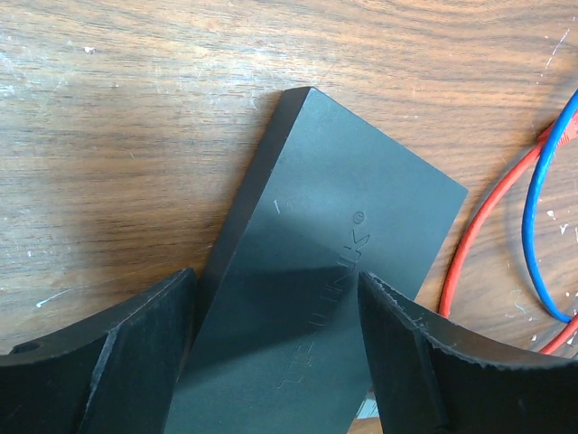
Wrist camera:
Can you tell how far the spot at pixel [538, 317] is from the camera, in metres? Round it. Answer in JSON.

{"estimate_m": 0.28}

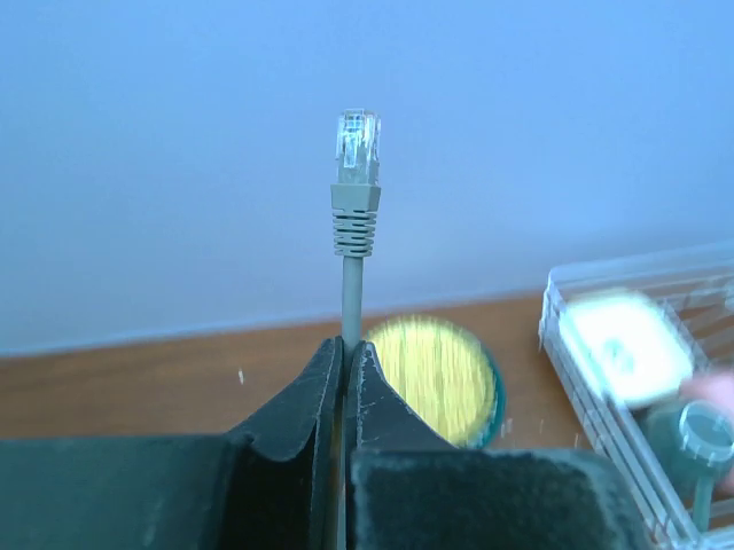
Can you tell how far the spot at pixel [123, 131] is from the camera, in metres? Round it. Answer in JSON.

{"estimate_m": 0.40}

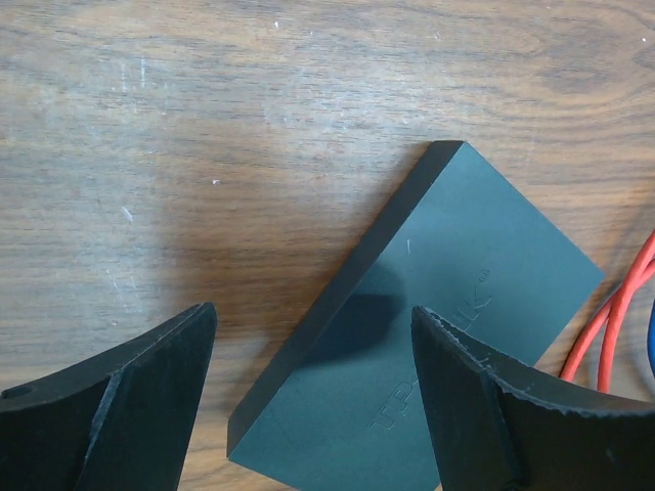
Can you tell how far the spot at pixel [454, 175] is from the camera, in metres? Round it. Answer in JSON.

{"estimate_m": 0.15}

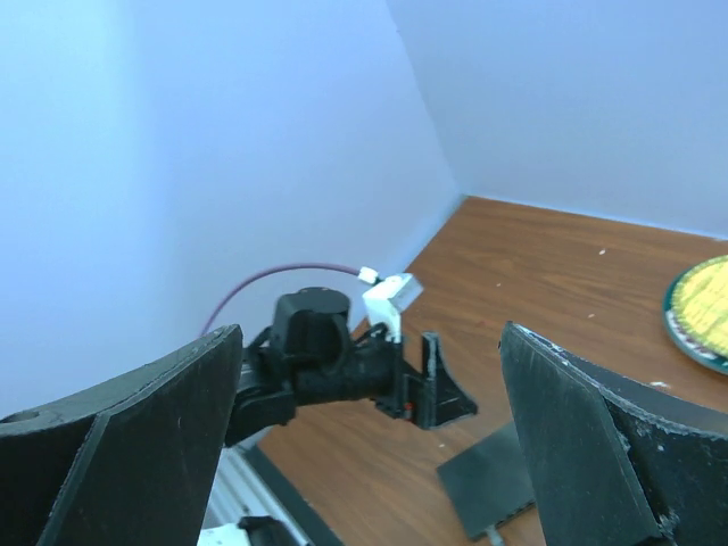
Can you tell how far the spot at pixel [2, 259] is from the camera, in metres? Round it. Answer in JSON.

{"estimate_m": 0.56}

